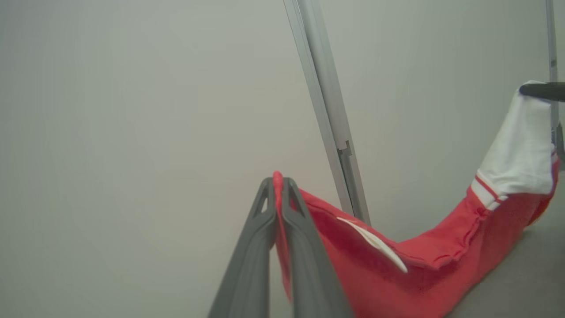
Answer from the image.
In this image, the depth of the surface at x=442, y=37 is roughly 51.9 cm.
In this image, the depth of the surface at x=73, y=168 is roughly 28.7 cm.
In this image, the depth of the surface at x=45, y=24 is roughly 26.0 cm.
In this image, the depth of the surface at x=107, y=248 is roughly 30.7 cm.
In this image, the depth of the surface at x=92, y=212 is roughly 29.8 cm.
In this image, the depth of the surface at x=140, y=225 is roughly 32.1 cm.
